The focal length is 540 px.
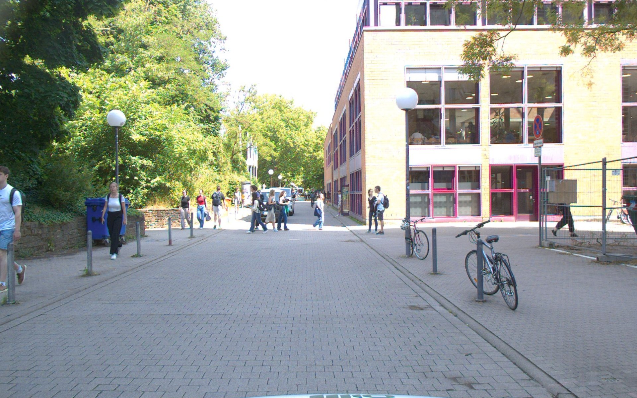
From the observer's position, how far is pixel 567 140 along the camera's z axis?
87.3 ft

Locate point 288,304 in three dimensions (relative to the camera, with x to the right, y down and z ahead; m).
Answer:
(-0.50, 1.49, 7.68)

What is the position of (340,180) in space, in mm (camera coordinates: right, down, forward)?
(1433, -1289, 46668)

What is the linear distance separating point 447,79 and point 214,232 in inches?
528

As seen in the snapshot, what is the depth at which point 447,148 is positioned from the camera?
26.4 m

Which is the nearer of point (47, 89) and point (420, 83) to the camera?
point (47, 89)

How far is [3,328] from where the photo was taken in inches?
243

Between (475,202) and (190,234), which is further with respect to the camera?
(475,202)

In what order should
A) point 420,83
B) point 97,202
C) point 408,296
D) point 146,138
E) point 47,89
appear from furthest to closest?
point 420,83 → point 146,138 → point 97,202 → point 47,89 → point 408,296

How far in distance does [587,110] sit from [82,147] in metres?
24.0

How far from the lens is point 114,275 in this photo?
10105 millimetres

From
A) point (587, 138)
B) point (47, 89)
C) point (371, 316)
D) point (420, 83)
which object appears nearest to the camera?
point (371, 316)

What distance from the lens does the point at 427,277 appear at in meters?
9.84

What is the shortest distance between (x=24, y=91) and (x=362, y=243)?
10347 mm

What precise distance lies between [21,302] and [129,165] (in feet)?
57.6

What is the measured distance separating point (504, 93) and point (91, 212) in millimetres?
27156

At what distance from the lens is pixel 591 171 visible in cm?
2660

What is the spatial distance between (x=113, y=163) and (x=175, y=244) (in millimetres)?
9504

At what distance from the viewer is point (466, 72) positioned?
51.0ft

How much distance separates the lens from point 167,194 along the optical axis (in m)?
25.5

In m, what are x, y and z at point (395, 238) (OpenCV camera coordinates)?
(2.52, 1.41, 18.71)

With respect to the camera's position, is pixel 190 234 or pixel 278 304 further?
pixel 190 234

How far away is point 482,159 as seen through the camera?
26460mm
